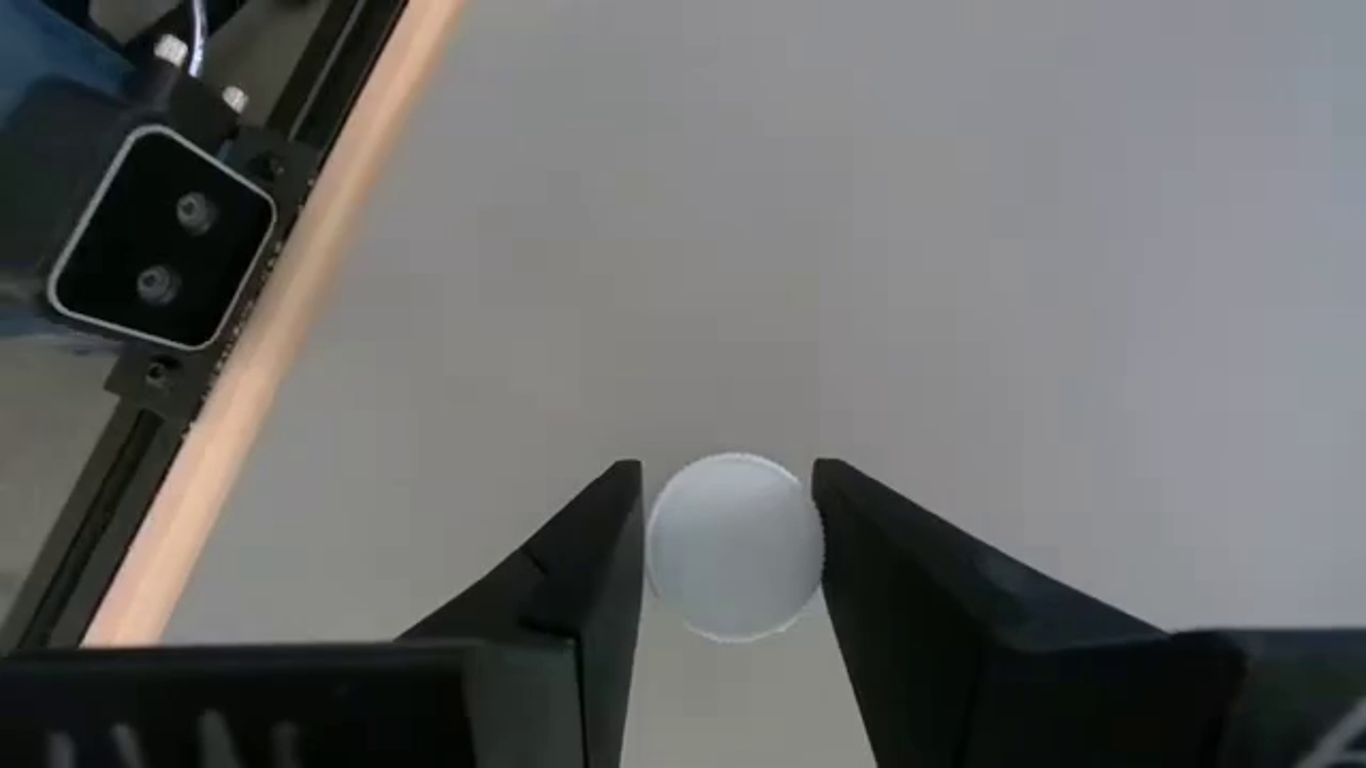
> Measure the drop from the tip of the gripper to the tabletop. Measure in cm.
approximately 6.3 centimeters
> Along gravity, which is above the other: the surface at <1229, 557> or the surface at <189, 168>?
the surface at <189, 168>
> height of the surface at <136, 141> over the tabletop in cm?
approximately 4.9 centimeters
